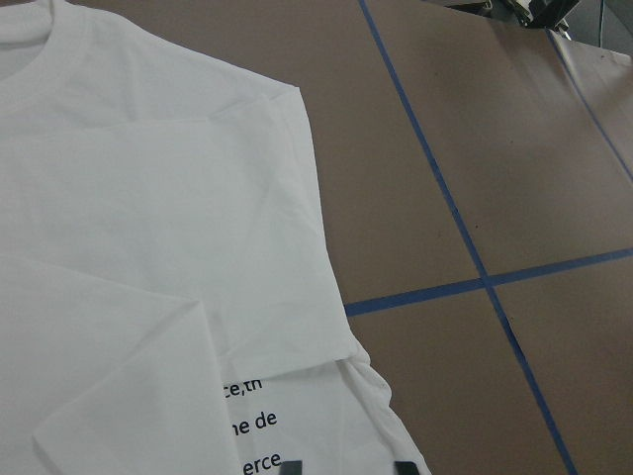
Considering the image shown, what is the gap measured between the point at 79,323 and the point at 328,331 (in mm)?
158

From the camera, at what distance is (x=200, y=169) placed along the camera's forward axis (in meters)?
0.344

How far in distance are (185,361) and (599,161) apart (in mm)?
641

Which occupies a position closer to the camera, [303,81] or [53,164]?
[53,164]

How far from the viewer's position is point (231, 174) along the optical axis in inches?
13.96

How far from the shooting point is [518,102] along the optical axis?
0.623m

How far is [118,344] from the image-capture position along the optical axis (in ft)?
0.859

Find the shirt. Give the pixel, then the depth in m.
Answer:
(149, 248), 0.298 m

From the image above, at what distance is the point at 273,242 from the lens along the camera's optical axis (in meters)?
0.343

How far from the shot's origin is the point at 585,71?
78.7 cm

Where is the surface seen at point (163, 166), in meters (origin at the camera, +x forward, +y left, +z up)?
(0.330, 0.110, 0.053)

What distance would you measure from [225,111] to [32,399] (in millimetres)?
249

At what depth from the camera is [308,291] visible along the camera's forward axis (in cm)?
33.6

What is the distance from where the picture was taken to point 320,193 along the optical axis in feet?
1.273

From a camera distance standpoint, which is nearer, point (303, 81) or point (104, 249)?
point (104, 249)

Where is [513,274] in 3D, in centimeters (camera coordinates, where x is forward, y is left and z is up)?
(45.3, -19.4, -3.4)

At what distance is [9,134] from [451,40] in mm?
537

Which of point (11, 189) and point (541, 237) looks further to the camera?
point (541, 237)
